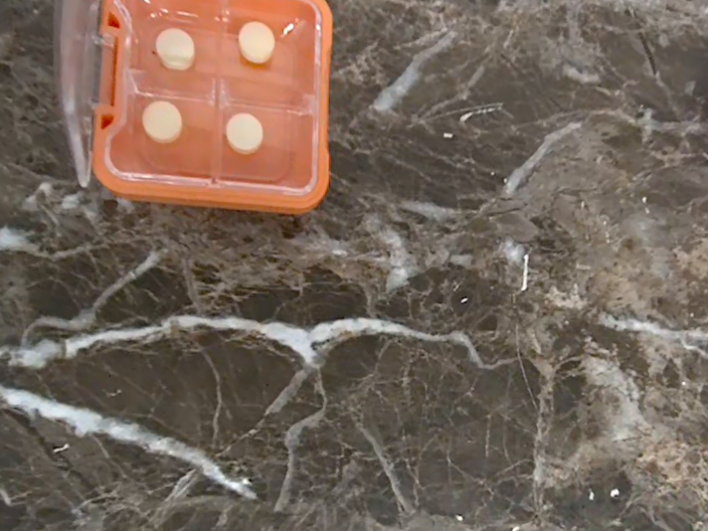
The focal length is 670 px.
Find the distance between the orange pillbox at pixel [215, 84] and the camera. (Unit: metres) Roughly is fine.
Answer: 0.22 metres or so.
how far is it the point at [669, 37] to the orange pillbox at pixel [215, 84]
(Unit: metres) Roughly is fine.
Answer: The distance is about 0.18 metres.
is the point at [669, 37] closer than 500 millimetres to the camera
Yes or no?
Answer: yes
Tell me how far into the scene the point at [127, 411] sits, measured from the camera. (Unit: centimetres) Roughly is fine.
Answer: The camera is 21 centimetres from the point at [127, 411].
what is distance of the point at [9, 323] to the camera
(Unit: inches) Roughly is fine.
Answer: The camera is 8 inches from the point at [9, 323].
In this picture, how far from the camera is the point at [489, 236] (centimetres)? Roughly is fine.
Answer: That's 24 centimetres.
